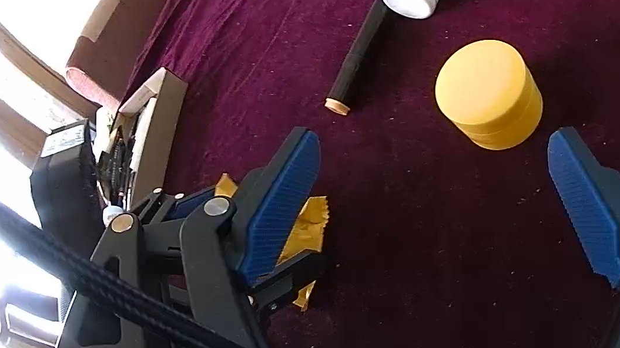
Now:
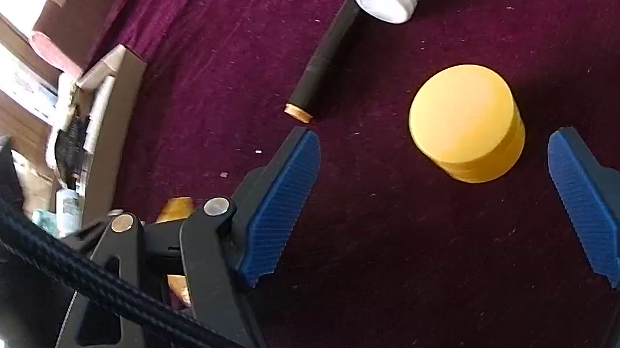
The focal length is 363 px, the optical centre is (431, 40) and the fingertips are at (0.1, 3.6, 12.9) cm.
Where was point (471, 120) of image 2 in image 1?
[490, 86]
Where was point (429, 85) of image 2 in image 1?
[451, 60]
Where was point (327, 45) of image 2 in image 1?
[360, 43]
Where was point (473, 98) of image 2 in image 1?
[491, 65]
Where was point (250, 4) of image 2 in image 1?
[285, 19]
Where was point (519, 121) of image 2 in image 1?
[535, 88]
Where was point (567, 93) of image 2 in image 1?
[579, 63]
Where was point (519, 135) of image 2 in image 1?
[535, 100]
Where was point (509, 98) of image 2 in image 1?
[522, 65]
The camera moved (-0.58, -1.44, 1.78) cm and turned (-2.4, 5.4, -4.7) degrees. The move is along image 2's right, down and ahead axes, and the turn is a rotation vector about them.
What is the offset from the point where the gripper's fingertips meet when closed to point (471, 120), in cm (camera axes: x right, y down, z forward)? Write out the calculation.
Same point in image 1: (490, 86)
Lens distortion: small
Without the rotation = (490, 86) rotated by (2.4, -5.4, 4.7) degrees = (452, 73)
Shift in y = 73 - 120 = -47 px
Pixels from centre = 73 - 40 = 33 px
Depth = (focal length × move down - pixels from centre × move ahead) / shift = (363 × (-1.44) - 33 × 1.78) / (-47) = (-522.72 - 58.74) / (-47) = -581.46 / (-47) = 12.4 cm
Right of the camera = (x - centre x) × depth / focal length = (471 - 431) × 12.4 / 363 = 1.4 cm
Down from the camera = (y - centre y) × depth / focal length = (120 - 40) × 12.4 / 363 = 2.7 cm
Offset = (right, down, depth) - fingertips = (1.4, 2.7, 12.4) - (0.1, 3.6, 12.9) = (1.3, -0.9, -0.5) cm
Would closing now pinch that exact spot? yes
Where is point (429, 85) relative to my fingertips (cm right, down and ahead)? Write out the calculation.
Same point in image 1: (451, 60)
Lens distortion: small
Without the rotation = (451, 60) rotated by (2.4, -5.4, 4.7) degrees = (416, 45)
Shift in y = 45 - 85 = -40 px
Pixels from centre = 45 - 40 = 5 px
Depth = (focal length × move down - pixels from centre × move ahead) / shift = (363 × (-1.44) - 5 × 1.78) / (-40) = (-522.72 - 8.9) / (-40) = -531.62 / (-40) = 13.3 cm
Right of the camera = (x - centre x) × depth / focal length = (429 - 431) × 13.3 / 363 = -0.1 cm
Down from the camera = (y - centre y) × depth / focal length = (85 - 40) × 13.3 / 363 = 1.6 cm
Offset = (right, down, depth) - fingertips = (-0.1, 1.6, 13.3) - (0.1, 3.6, 12.9) = (-0.2, -2.0, 0.4) cm
Would closing now pinch that exact spot? no
